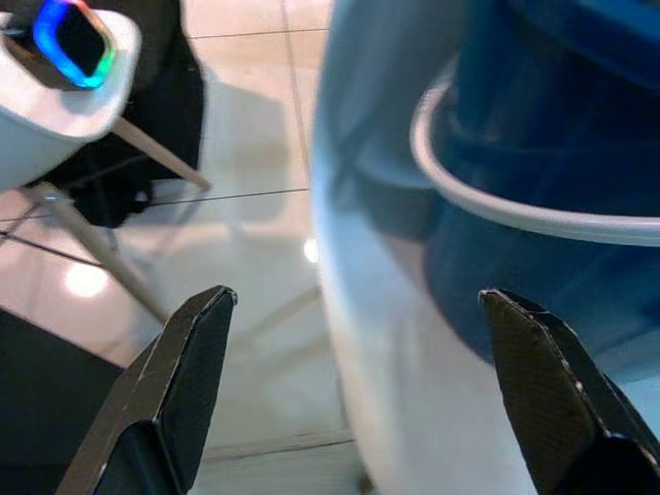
<question>What's the range from the camera to point column 186, row 164? Report lengths in cm. Number only.</question>
<answer>100.3</answer>
<question>Give the depth of point column 626, row 439 relative to the camera. Report lengths in cm. Number only.</question>
<answer>6.2</answer>
<question>Which one is more distant from the lens: point column 430, row 333 or point column 62, row 268?</question>
<answer>point column 62, row 268</answer>
<question>the depth at point column 555, row 466? Report lengths in cm. Number only.</question>
<answer>7.4</answer>
<question>Range to point column 97, row 237? Report lengths in cm. Number only.</question>
<answer>64.2</answer>
<question>Does point column 172, row 319 sit beyond the 20 centimeters mark from the camera? Answer yes or no.</question>
<answer>No</answer>
